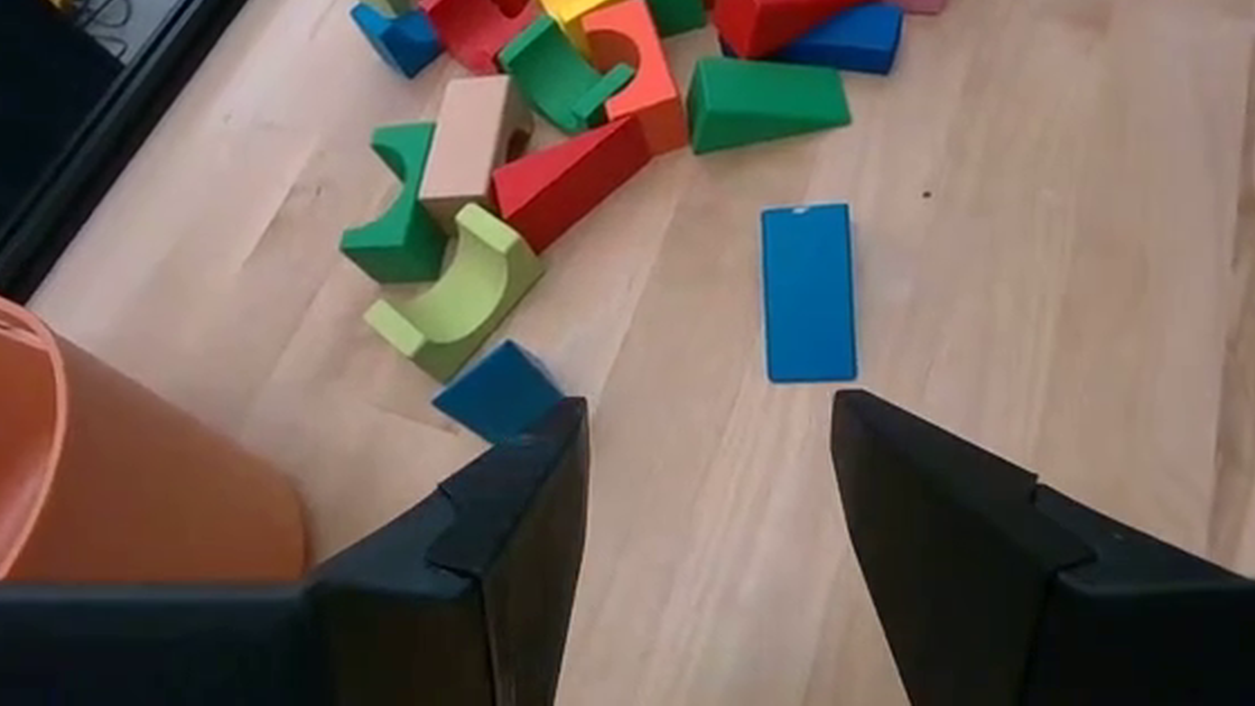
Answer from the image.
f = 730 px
Between the small blue block seen at (812,350) and the orange bin, the one lying at greater depth is the small blue block.
The length of the small blue block seen at (812,350) is about 2.3 inches.
The width of the small blue block seen at (812,350) is 1.1 inches.
